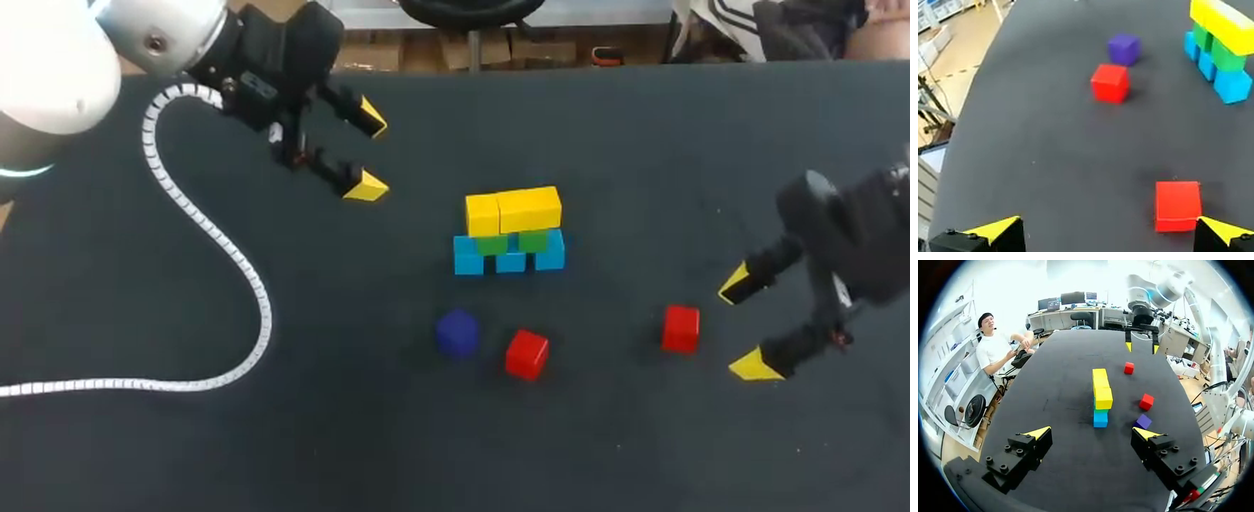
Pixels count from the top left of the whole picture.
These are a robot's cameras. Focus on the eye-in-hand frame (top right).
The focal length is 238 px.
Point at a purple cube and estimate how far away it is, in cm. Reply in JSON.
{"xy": [1122, 49], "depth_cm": 27.7}
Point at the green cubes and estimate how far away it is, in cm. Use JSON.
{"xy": [1226, 54], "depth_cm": 21.3}
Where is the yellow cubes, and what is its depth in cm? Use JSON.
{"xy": [1224, 21], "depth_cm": 19.7}
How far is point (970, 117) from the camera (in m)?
0.272
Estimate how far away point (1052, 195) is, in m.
0.196
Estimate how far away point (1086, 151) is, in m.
0.221
